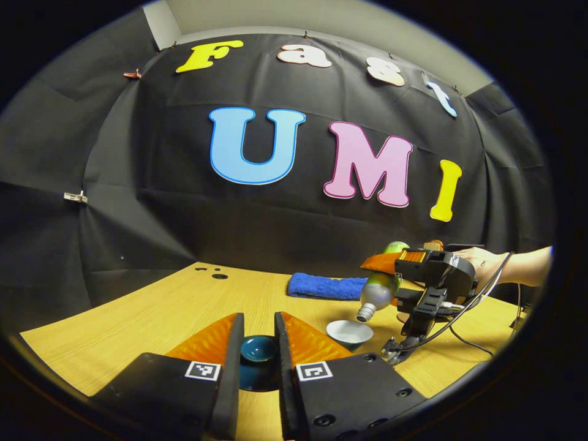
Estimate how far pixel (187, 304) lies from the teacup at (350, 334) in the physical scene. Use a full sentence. The direct distance between the teacup at (350, 334) and pixel (187, 304) works out to 342 millimetres.
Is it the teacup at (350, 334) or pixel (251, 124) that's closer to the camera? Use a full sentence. In this photo, of the teacup at (350, 334) and pixel (251, 124), the one closer to the camera is the teacup at (350, 334).
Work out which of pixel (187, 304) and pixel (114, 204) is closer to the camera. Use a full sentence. Measured from the camera, the closer of pixel (187, 304) and pixel (114, 204) is pixel (187, 304).
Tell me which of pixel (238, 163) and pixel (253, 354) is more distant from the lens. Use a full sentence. Between pixel (238, 163) and pixel (253, 354), the one lying at greater depth is pixel (238, 163).
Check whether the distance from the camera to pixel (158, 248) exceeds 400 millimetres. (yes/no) yes
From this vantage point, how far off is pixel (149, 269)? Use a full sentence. Measured from the camera, pixel (149, 269) is 589 millimetres away.
